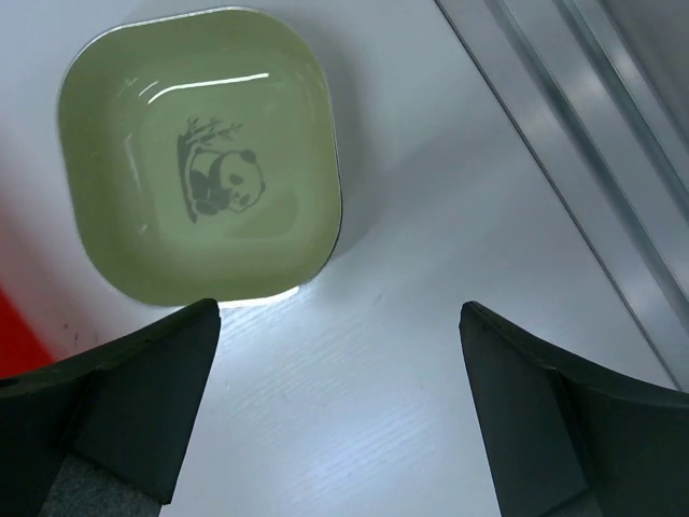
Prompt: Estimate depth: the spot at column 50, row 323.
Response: 10.4 in.

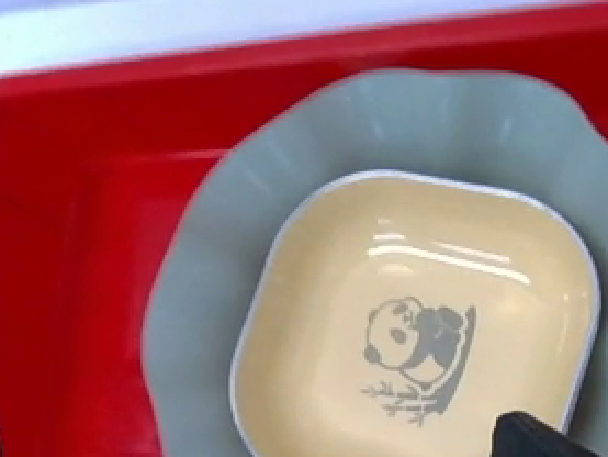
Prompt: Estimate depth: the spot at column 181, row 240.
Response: 15.2 in.

